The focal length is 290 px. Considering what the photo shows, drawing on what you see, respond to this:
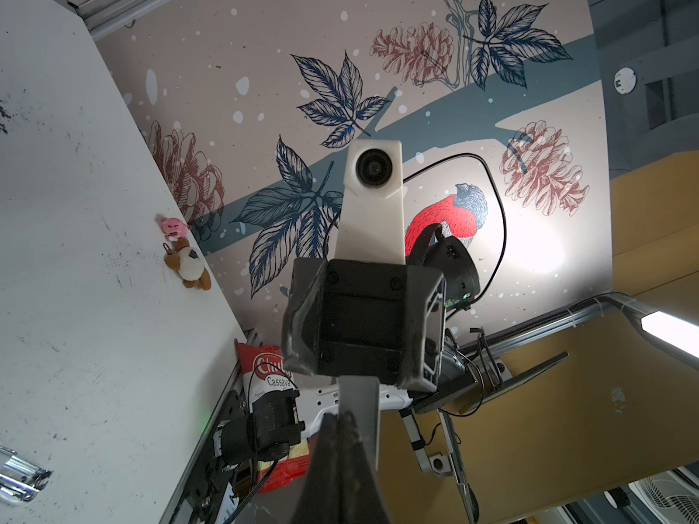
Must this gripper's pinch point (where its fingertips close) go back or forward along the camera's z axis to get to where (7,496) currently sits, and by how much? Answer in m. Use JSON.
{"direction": "forward", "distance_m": 0.137}

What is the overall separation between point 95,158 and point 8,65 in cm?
12.9

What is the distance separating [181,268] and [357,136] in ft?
1.460

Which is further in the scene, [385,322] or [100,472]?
[100,472]

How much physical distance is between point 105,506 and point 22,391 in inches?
5.49

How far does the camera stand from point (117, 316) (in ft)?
1.271

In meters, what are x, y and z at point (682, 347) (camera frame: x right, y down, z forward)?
(0.630, 0.151, 0.594)

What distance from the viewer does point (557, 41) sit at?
0.611 metres

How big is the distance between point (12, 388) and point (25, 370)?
18 millimetres

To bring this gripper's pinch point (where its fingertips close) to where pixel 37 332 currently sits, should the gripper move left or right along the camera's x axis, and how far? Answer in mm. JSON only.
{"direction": "left", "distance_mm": 317}

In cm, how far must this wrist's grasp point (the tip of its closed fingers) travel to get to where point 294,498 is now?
73.2

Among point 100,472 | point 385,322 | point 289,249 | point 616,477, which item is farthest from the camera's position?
point 616,477

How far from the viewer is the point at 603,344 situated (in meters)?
0.924

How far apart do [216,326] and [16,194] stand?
36.9cm

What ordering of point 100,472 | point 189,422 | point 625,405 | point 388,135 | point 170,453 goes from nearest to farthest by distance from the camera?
point 100,472 → point 170,453 → point 189,422 → point 388,135 → point 625,405

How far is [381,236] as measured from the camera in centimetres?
18.4

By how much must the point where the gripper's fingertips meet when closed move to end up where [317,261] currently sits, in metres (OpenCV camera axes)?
(-0.014, -0.049, 0.077)

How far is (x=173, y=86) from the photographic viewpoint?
24.43 inches

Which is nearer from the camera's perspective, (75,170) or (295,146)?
(75,170)

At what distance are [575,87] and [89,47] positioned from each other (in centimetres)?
96.9

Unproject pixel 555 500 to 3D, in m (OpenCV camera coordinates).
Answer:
(0.711, 0.772, 1.074)

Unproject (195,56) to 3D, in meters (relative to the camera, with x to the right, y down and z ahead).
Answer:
(-0.330, -0.411, 0.607)

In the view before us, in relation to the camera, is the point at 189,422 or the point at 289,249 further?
the point at 289,249

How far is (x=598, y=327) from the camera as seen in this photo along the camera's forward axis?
0.896m

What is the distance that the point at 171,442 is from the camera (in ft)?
1.325

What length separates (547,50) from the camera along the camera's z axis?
0.615m

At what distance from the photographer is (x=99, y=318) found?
0.361 m
